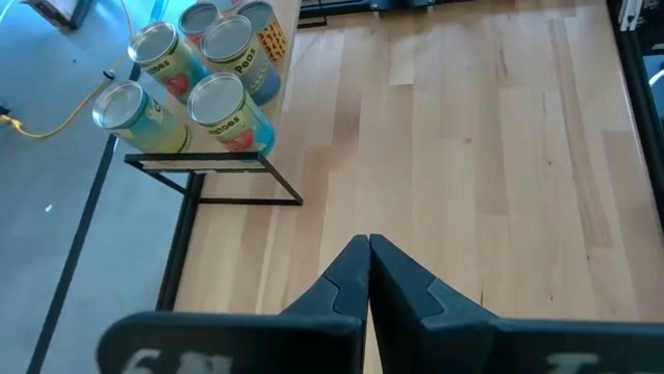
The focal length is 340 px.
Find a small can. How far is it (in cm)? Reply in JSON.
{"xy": [222, 108], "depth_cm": 36.8}
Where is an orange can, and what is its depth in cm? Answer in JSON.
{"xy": [268, 24], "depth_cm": 45.5}
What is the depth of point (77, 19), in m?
2.40
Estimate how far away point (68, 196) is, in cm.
181.0
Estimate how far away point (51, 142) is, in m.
1.99
